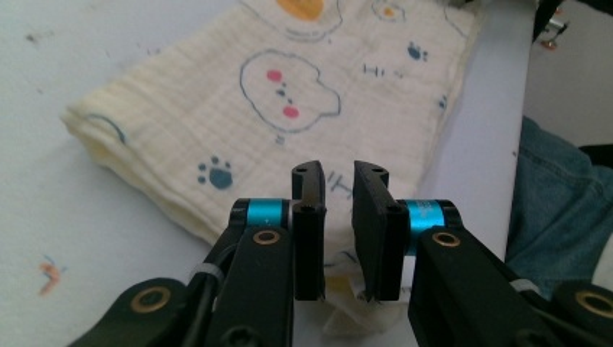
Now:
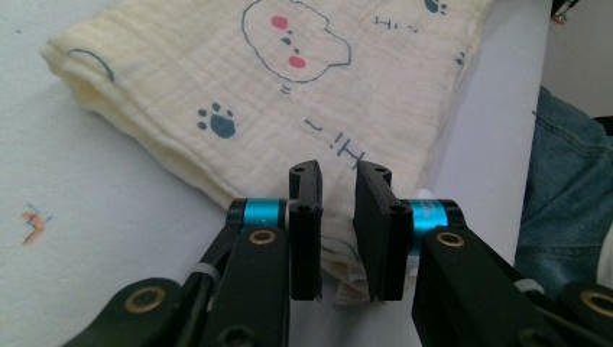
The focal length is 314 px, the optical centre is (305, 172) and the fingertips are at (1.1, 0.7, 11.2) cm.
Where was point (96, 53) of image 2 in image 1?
[109, 118]
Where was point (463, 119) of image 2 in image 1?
[447, 162]
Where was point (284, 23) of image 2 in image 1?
[278, 76]
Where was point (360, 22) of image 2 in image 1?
[349, 71]
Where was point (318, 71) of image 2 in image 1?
[310, 120]
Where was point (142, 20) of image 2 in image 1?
[150, 84]
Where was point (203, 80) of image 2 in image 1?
[203, 135]
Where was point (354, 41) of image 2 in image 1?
[344, 90]
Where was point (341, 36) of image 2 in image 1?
[332, 87]
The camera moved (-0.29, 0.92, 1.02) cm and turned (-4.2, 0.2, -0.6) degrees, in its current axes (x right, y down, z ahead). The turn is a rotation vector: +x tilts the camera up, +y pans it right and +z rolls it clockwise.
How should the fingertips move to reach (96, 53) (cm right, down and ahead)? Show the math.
In image 1: (109, 118)
Lens distortion: small
With the camera's turn undone = (109, 118) rotated by (4.2, -0.2, 0.6) degrees = (105, 92)
Shift in y = 92 - 53 = 39 px
Pixels from centre = 92 - 172 = -80 px
Depth = (focal length × move down - pixels from centre × move ahead) / shift = (314 × 0.92 - (-80) × 1.02) / 39 = (288.88 - (-81.6)) / 39 = 370.48 / 39 = 9.5 cm
Right of the camera = (x - centre x) × depth / focal length = (96 - 305) × 9.5 / 314 = -6.3 cm
Down from the camera = (y - centre y) × depth / focal length = (53 - 172) × 9.5 / 314 = -3.6 cm
From the fingertips = (right, down, depth) - fingertips = (-6.3, -3.6, 9.5) - (1.1, 0.7, 11.2) = (-7.4, -4.3, -1.7) cm
Between the fingers? no
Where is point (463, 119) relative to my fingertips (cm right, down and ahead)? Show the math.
In image 1: (447, 162)
Lens distortion: small
With the camera's turn undone = (447, 162) rotated by (4.2, -0.2, 0.6) degrees = (447, 140)
Shift in y = 140 - 119 = 21 px
Pixels from centre = 140 - 172 = -32 px
Depth = (focal length × move down - pixels from centre × move ahead) / shift = (314 × 0.92 - (-32) × 1.02) / 21 = (288.88 - (-32.64)) / 21 = 321.52 / 21 = 15.3 cm
Right of the camera = (x - centre x) × depth / focal length = (463 - 305) × 15.3 / 314 = 7.7 cm
Down from the camera = (y - centre y) × depth / focal length = (119 - 172) × 15.3 / 314 = -2.6 cm
From the fingertips = (right, down, depth) - fingertips = (7.7, -2.6, 15.3) - (1.1, 0.7, 11.2) = (6.6, -3.3, 4.1) cm
Between the fingers? no
